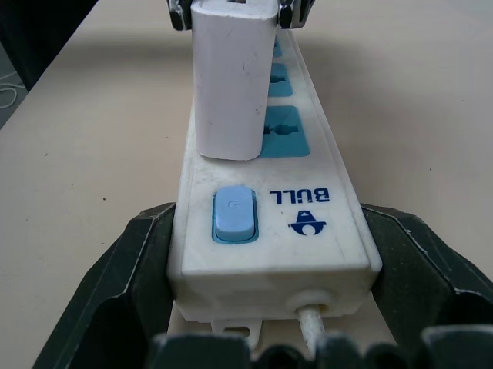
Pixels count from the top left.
**What's the grasp width for the blue switch in millimetres? No need to be exact.**
The blue switch is approximately 12 millimeters in width.

**Guess how far the power strip is from the lens. [millimetres] No need to be exact.**
The power strip has a depth from the camera of 76 millimeters.

